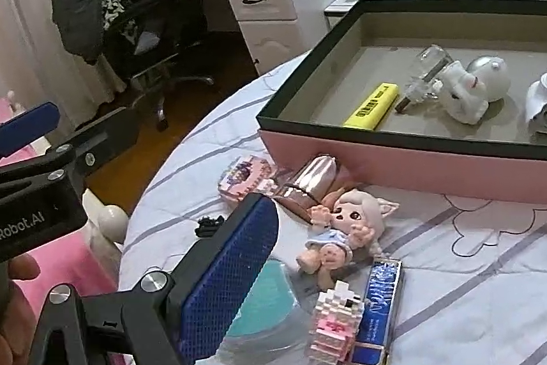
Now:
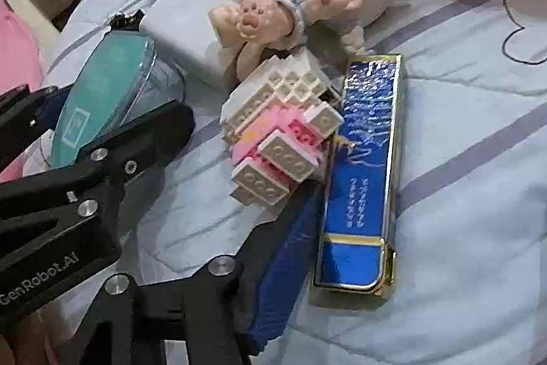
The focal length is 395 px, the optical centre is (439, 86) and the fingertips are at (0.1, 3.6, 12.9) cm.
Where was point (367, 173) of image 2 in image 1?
[378, 317]
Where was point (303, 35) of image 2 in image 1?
[351, 257]
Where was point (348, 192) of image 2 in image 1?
[368, 325]
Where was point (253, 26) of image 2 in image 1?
[331, 262]
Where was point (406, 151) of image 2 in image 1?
[401, 307]
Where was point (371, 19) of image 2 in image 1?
[379, 235]
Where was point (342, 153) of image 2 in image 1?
[370, 309]
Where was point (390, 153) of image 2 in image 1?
[391, 309]
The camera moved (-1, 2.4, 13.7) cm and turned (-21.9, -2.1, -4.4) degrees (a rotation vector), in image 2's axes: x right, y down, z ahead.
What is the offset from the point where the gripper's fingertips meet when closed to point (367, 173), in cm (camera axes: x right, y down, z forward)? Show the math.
In image 1: (378, 317)
Lens distortion: too large to triangulate
Estimated depth ~ 11.4 cm
Right of the camera = (x - centre x) * depth / focal length = (367 - 439) * 11.4 / 395 = -2.1 cm
Down from the camera = (y - centre y) * depth / focal length = (173 - 86) * 11.4 / 395 = 2.5 cm
Offset = (right, down, depth) - fingertips = (-2.1, 2.5, 11.4) - (0.1, 3.6, 12.9) = (-2.2, -1.1, -1.5) cm
Between the fingers? maybe
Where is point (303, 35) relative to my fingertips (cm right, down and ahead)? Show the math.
In image 1: (351, 257)
Lens distortion: too large to triangulate
Estimated depth ~ 12.9 cm
Right of the camera ~ -4.7 cm
Down from the camera ~ -1.8 cm
Offset = (right, down, depth) - fingertips = (-4.7, -1.8, 12.9) - (0.1, 3.6, 12.9) = (-4.8, -5.4, 0.0) cm
Between the fingers? no
